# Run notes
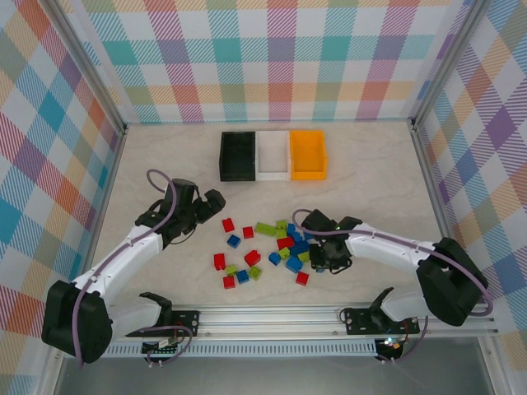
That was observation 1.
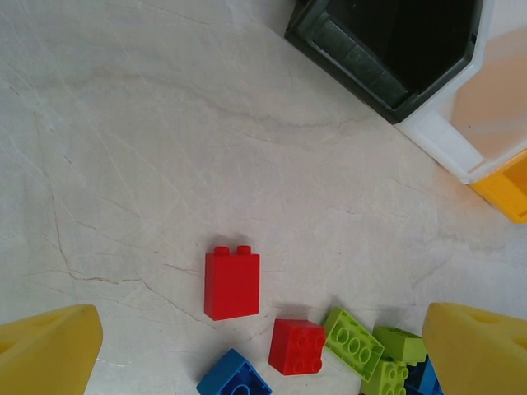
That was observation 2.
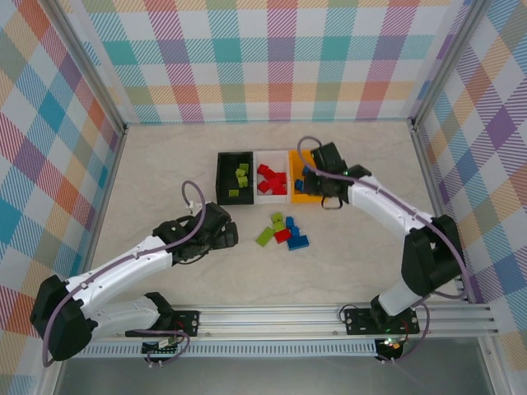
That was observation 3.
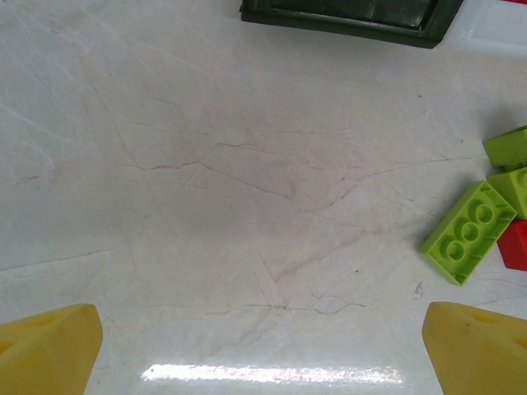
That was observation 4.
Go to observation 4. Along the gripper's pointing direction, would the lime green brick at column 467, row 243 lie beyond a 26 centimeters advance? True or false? false
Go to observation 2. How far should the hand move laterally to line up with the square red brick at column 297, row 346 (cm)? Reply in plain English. 2.5 centimeters to the right, more or less.
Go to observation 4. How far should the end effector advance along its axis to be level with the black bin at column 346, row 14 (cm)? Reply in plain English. Looks like 14.0 centimeters.
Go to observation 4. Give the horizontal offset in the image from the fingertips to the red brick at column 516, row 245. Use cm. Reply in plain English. Close to 16.6 centimeters to the right.
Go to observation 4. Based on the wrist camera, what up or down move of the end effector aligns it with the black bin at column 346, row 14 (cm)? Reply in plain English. Should be 8.6 centimeters up.
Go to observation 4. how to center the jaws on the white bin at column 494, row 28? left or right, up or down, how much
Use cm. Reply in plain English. About 13.7 centimeters to the right and 8.0 centimeters up.
